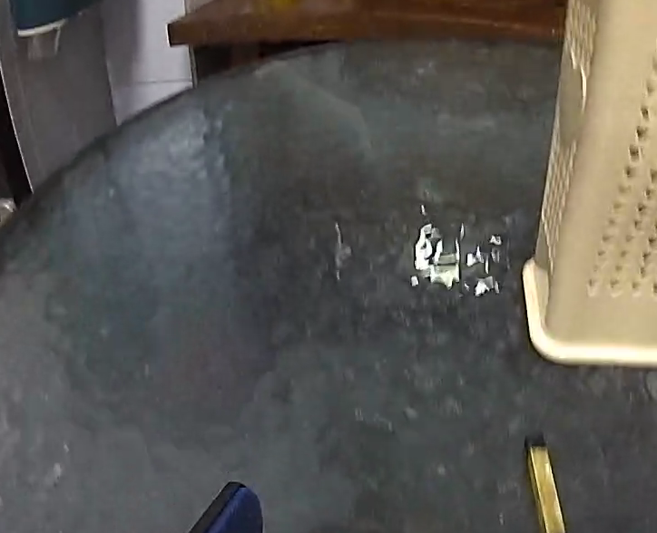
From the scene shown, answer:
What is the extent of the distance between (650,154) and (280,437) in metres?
0.158

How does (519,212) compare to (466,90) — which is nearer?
(519,212)

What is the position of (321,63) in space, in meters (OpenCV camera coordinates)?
(-0.014, -0.191, 0.506)

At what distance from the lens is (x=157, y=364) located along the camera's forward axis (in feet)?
0.752

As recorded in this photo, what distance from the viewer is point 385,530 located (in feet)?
0.537

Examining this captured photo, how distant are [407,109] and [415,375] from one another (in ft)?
0.850

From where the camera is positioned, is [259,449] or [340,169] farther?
[340,169]

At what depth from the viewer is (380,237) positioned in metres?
0.285

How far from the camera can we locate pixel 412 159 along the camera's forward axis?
347 millimetres

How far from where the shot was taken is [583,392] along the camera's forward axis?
19.6 cm

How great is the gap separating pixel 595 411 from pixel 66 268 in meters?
0.275

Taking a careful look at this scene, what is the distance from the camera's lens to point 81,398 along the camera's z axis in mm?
219

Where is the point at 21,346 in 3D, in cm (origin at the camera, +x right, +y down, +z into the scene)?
(-15.6, 3.4, 24.7)

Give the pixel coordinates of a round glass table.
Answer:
(126, 282)

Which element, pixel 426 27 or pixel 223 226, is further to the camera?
pixel 426 27

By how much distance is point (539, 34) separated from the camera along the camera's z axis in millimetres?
607

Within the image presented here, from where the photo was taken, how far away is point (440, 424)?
0.193 metres
